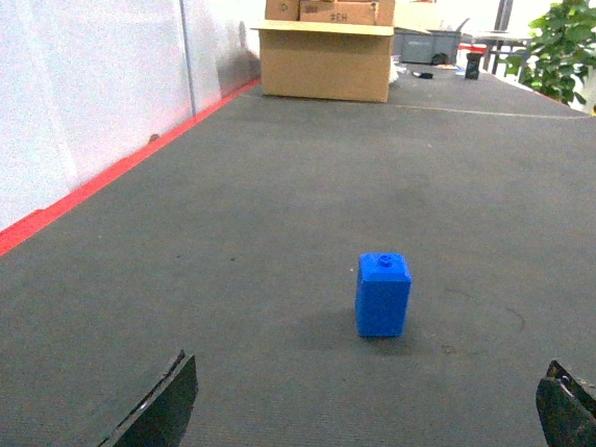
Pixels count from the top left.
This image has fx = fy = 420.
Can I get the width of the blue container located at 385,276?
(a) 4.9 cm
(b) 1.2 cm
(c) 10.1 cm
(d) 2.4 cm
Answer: (a) 4.9 cm
